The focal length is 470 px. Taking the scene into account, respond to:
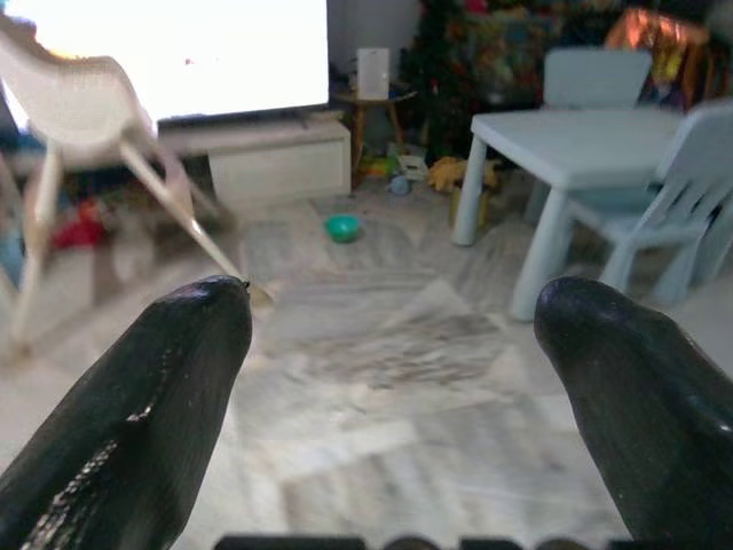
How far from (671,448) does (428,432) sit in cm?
102.1

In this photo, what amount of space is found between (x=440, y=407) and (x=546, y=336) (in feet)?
3.404

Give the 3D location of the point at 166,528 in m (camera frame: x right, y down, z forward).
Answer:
(-0.029, 0.036, 0.067)

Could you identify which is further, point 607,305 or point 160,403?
point 607,305

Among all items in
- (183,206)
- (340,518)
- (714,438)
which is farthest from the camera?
(183,206)

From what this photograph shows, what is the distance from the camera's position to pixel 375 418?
3.450 ft

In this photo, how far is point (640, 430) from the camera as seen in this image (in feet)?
0.227

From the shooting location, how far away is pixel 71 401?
0.202 ft

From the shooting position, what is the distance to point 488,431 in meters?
1.034

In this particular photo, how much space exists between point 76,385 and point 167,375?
13 millimetres

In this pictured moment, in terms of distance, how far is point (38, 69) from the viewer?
93.1 centimetres

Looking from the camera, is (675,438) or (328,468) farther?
(328,468)

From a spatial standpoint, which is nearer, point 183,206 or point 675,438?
point 675,438

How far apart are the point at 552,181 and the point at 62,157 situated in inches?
44.08

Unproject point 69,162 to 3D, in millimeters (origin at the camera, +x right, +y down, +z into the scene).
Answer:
(-822, -304, 1288)

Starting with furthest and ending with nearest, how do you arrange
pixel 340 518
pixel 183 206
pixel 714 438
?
pixel 183 206
pixel 340 518
pixel 714 438

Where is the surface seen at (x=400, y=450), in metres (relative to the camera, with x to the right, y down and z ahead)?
(0.065, 0.373, 0.989)

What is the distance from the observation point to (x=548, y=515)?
88.7 cm

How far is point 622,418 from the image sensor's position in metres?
0.073

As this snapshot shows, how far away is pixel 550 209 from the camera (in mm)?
1164

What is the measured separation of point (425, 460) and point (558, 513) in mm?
266

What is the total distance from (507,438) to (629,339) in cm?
104.3

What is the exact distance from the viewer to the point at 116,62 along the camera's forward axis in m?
1.109
